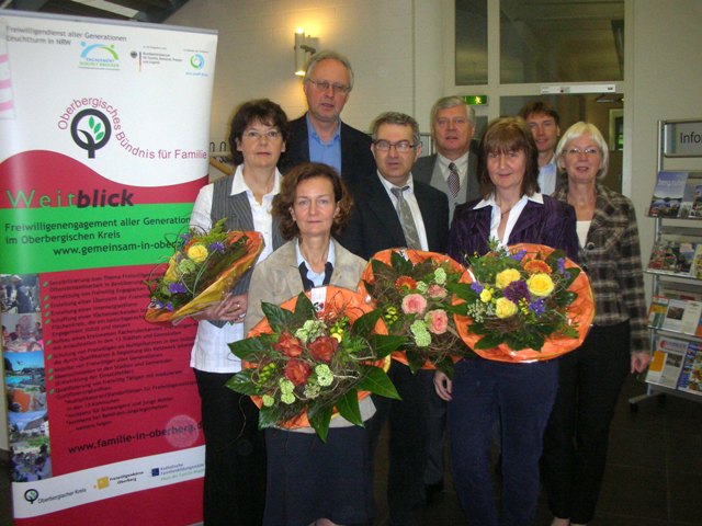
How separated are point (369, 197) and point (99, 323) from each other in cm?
125

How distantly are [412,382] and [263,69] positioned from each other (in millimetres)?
5680

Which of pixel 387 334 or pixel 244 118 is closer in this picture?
pixel 387 334

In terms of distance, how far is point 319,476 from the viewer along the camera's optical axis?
212 centimetres

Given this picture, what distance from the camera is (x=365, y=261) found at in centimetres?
234

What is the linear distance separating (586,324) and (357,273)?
800mm

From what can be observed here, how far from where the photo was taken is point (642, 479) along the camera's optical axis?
3.55 metres

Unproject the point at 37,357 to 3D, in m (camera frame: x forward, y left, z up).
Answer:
(2.46, 1.25, -0.38)

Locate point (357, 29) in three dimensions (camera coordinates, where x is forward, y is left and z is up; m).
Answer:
(6.88, -0.07, 2.61)

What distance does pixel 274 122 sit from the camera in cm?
249

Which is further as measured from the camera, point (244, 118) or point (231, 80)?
point (231, 80)

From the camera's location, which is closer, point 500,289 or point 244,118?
point 500,289

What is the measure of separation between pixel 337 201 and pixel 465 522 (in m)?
1.80

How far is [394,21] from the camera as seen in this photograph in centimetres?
674

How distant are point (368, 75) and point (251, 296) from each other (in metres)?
5.24

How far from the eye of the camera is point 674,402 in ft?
16.4

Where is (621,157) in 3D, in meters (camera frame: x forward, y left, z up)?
(6.53, -2.86, 1.12)

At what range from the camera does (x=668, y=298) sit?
4.89 m

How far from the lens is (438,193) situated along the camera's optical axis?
2.84 metres

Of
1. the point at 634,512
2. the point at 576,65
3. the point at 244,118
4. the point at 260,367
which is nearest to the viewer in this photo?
the point at 260,367

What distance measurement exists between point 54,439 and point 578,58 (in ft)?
20.8

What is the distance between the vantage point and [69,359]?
250 cm

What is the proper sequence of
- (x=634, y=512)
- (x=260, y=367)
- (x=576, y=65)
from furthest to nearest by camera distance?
1. (x=576, y=65)
2. (x=634, y=512)
3. (x=260, y=367)
